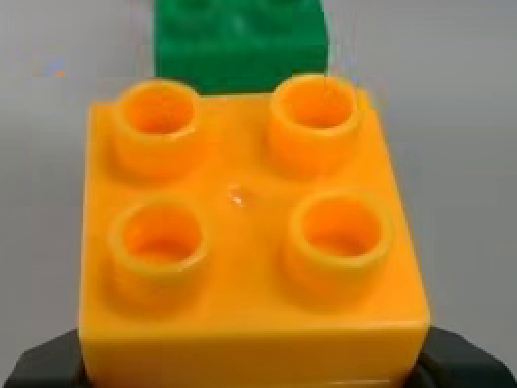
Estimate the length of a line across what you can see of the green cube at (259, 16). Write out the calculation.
Real size ≈ 3.2 cm
Edges: (155, 16), (323, 16)
Size in pixels = 323 - 155 = 168 px
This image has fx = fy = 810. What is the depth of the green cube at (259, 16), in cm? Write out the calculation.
Depth = focal length * real size / size in pixels = 810 * 3.2 / 168 = 15.4 cm
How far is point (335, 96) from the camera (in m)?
0.09
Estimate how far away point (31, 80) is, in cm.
19.7
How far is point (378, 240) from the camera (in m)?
0.08
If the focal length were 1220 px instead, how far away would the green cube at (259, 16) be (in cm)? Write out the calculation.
Depth = focal length * real size / size in pixels = 1220 * 3.2 / 168 = 23.2 cm
